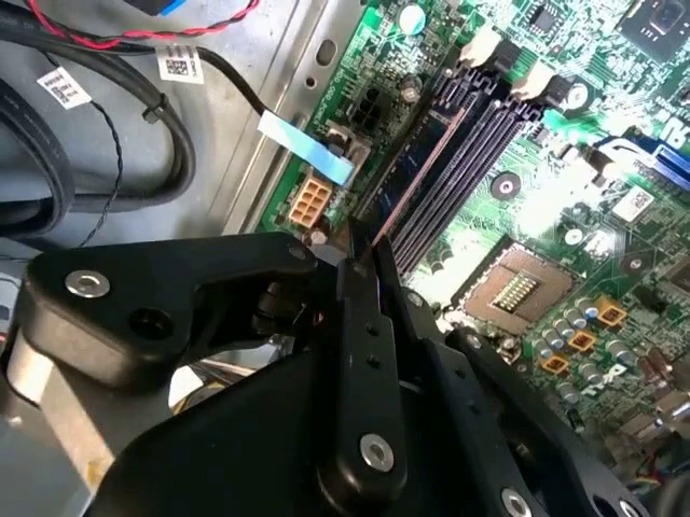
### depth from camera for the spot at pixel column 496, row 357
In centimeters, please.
About 11.2 centimeters

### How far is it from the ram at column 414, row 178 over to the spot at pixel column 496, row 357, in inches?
About 2.6 inches

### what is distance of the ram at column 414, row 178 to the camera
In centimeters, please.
About 14.8 centimeters

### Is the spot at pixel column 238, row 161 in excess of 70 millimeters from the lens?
Yes

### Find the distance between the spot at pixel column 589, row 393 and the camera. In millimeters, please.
About 237 millimeters

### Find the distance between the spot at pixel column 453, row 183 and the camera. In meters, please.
About 0.164 meters

